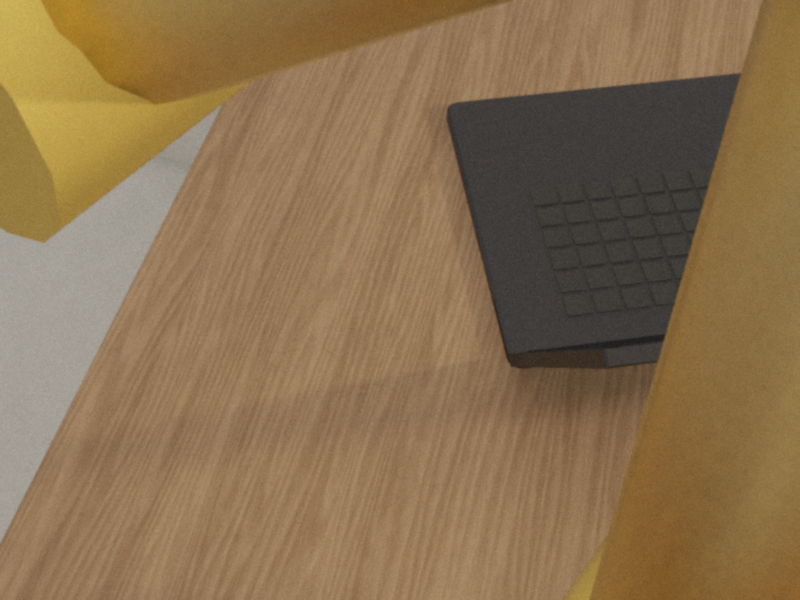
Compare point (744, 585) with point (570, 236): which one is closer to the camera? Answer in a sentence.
Of the two, point (744, 585) and point (570, 236), the one nearest the camera is point (744, 585).
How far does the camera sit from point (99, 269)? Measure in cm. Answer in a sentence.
From the lens, point (99, 269) is about 150.9 centimetres away.
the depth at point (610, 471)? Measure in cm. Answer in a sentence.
The image puts point (610, 471) at a depth of 60.1 centimetres.
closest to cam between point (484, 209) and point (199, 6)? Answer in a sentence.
Between point (484, 209) and point (199, 6), the one closer to the camera is point (199, 6).
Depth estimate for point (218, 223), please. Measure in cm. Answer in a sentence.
The distance between the lens and point (218, 223) is 71.9 centimetres.
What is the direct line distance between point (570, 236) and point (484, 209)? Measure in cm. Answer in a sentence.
The 3D distance between point (570, 236) and point (484, 209) comes to 6.1 centimetres.
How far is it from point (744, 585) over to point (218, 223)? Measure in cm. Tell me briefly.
Straight-line distance, point (744, 585) to point (218, 223): 52.5 centimetres.
